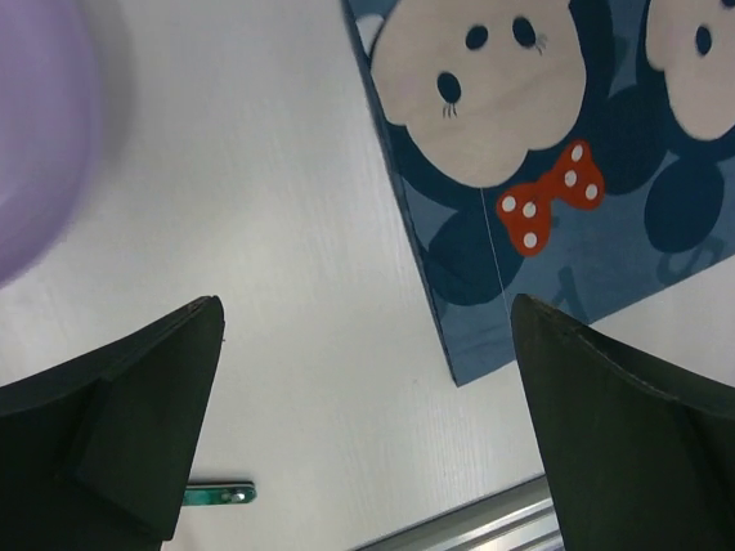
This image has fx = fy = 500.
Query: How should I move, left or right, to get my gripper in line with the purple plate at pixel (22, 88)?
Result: Left
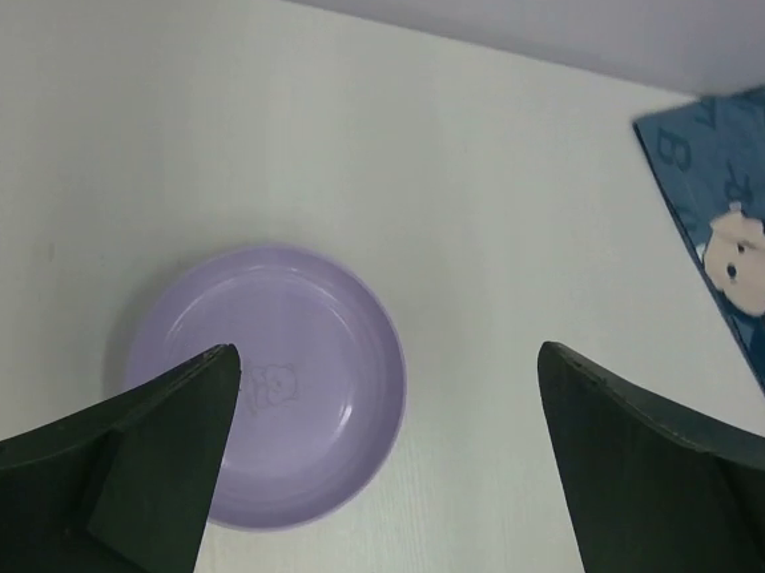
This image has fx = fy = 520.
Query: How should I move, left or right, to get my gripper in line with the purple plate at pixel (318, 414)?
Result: Left
